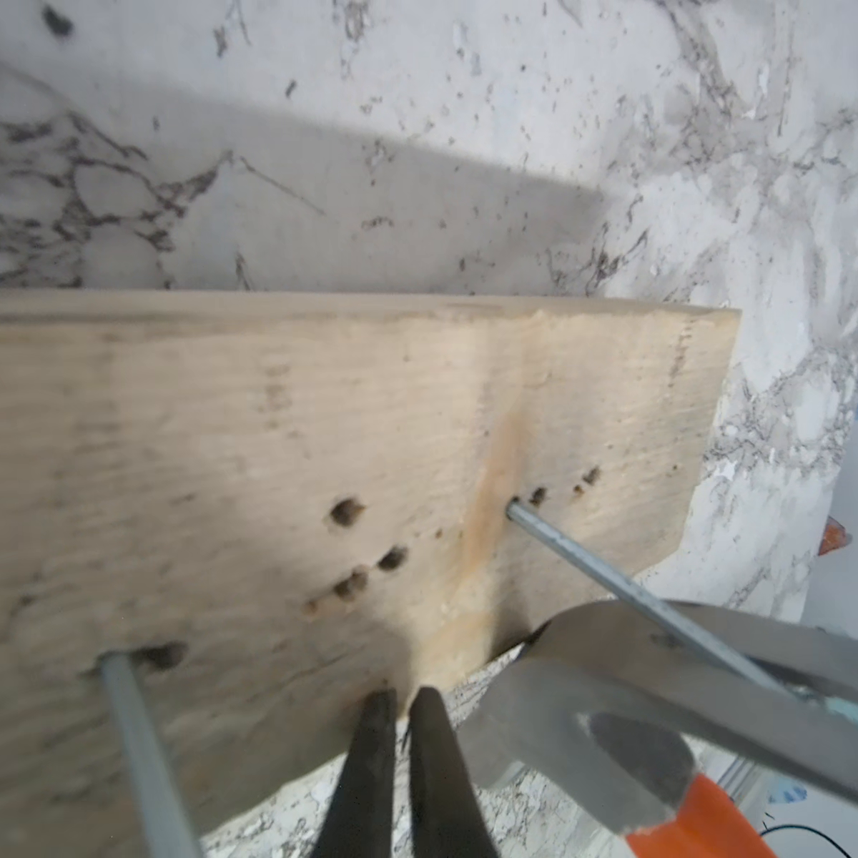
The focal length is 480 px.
* **finger-to-wooden board near (14, 484) gap:** 8 centimeters.
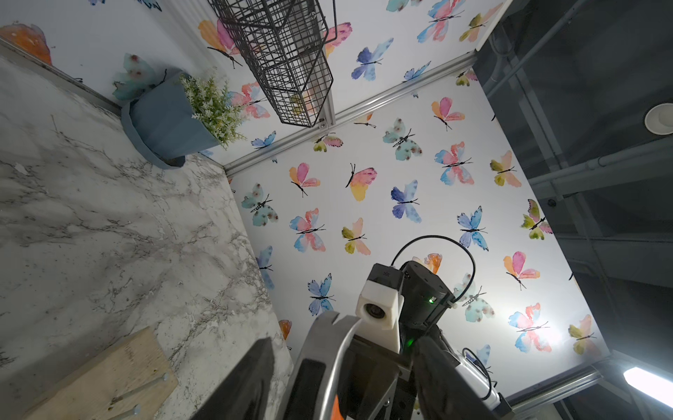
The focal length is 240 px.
* **finger-to-wood block near (131, 362) gap:** 29 centimeters.
